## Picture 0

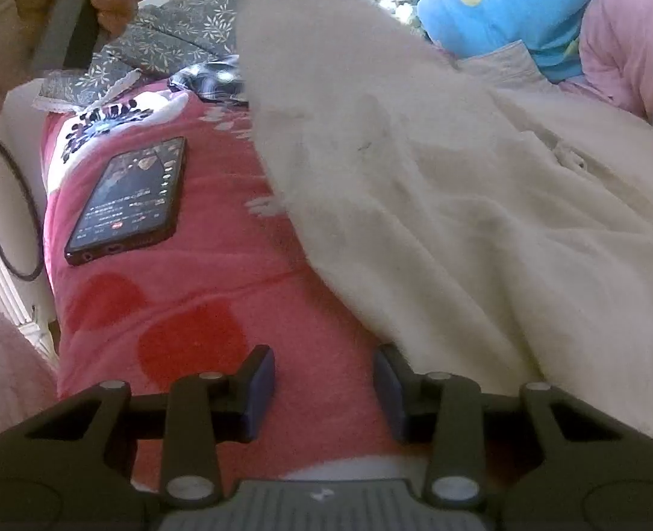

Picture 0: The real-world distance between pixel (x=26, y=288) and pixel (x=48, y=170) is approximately 322 millimeters.
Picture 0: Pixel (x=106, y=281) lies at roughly 228 millimeters from the camera.
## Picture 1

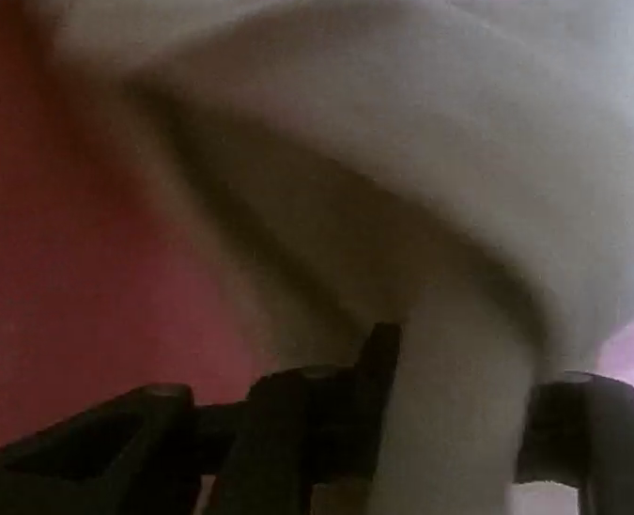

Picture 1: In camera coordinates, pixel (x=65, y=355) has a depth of 247 millimeters.
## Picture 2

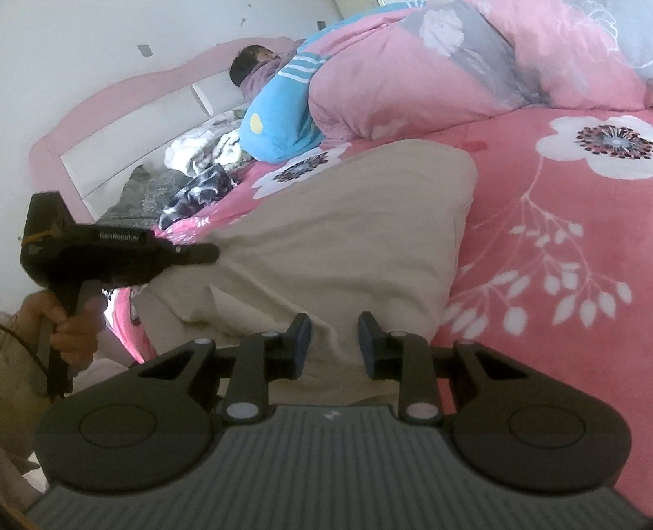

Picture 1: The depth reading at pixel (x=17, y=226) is 252 millimeters.
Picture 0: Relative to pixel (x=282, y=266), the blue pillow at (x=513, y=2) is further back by 222 millimeters.
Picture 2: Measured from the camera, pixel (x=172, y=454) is 41 millimeters away.
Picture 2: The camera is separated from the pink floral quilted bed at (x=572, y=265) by 163 millimeters.
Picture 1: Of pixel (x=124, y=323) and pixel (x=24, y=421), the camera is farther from pixel (x=124, y=323).
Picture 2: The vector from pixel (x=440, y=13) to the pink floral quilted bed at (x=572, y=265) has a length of 525 millimeters.
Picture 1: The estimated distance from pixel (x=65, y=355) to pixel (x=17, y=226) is 52 millimeters.
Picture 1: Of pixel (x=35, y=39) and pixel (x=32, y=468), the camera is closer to pixel (x=32, y=468).
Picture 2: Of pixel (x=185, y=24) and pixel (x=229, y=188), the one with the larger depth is pixel (x=185, y=24).
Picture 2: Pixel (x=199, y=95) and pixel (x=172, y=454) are 1402 millimeters apart.
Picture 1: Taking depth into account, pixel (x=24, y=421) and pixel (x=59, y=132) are 130 millimeters apart.
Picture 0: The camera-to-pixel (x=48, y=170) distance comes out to 484 millimeters.
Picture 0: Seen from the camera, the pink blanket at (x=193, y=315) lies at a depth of 198 millimeters.
